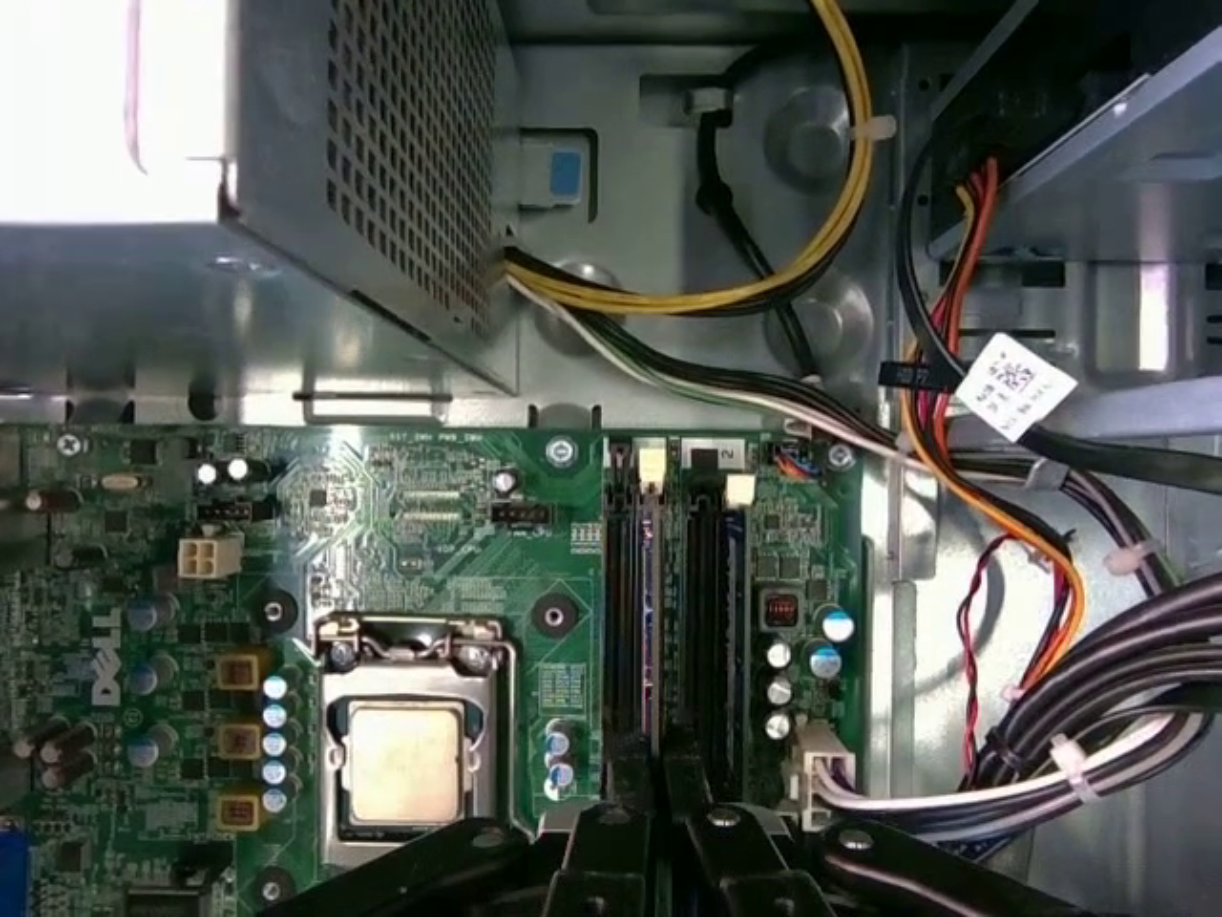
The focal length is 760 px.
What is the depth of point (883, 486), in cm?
20.2
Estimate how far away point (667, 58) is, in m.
0.209
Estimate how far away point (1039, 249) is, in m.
0.191
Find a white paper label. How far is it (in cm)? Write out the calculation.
Position in the image: (1012, 390)
Edge pixels: (974, 362), (1048, 413)
Size in pixels = sqrt((1048 - 974)^2 + (413 - 362)^2) = 90 px
Physical size ≈ 1.3 cm
Depth = focal length * physical size / size in pixels = 760 * 1.3 / 90 = 11.0 cm
